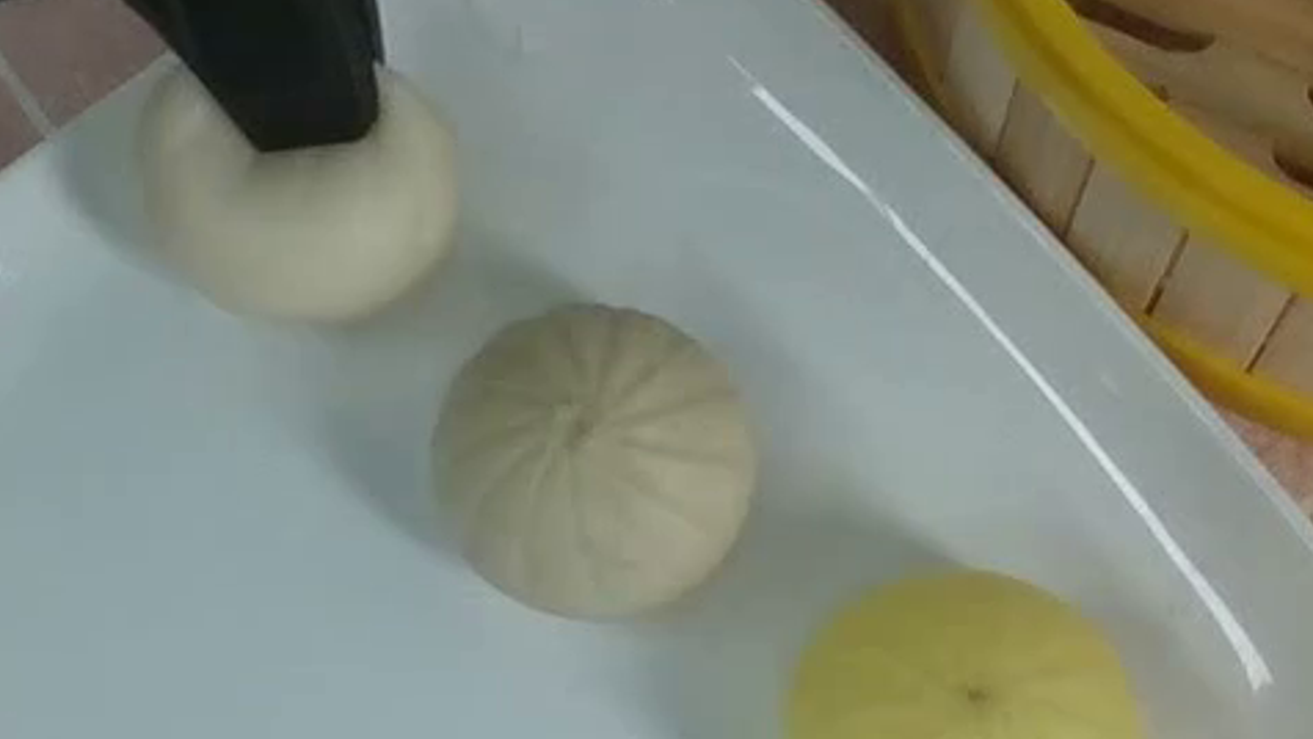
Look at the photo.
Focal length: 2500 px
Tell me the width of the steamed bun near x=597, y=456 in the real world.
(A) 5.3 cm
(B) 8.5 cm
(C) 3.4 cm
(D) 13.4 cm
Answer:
(A)
